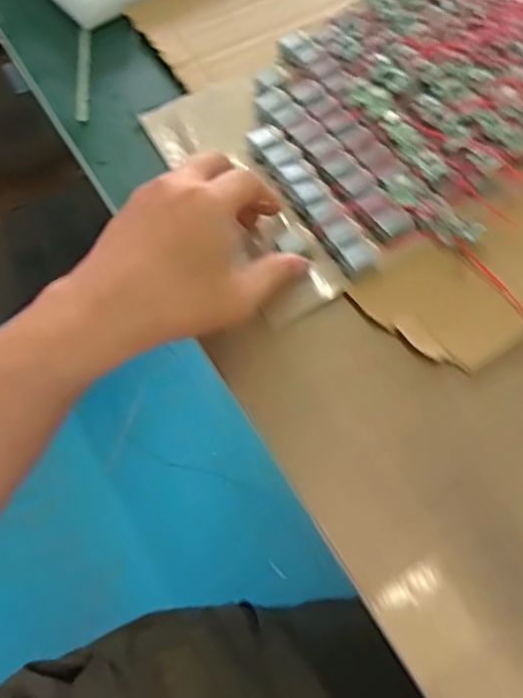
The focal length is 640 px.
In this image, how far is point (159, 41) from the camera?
513 millimetres

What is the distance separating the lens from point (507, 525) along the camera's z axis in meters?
0.35

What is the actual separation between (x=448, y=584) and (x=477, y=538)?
29 mm

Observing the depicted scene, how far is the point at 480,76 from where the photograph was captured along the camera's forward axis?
43.8cm

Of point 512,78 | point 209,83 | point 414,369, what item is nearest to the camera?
point 414,369

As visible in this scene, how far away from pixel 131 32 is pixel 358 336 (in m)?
0.33

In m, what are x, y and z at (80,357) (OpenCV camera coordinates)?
(-0.093, 0.002, 0.354)

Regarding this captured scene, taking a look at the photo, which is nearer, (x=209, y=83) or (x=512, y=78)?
(x=512, y=78)

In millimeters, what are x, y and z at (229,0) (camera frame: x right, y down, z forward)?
(-26, -303, 530)

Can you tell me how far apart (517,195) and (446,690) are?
0.978ft

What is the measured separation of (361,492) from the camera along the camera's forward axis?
361 mm

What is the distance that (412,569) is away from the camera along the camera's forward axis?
1.130ft

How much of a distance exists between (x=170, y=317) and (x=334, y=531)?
146 mm

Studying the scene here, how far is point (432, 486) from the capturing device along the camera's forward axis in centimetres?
35.9

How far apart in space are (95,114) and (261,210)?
174mm

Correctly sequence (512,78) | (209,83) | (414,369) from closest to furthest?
(414,369) < (512,78) < (209,83)

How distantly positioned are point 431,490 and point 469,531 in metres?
0.03

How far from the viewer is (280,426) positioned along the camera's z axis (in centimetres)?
36.9

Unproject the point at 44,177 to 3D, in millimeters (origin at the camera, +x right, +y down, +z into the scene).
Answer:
(-367, -303, 1125)

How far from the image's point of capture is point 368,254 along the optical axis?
405mm

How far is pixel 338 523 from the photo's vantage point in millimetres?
355
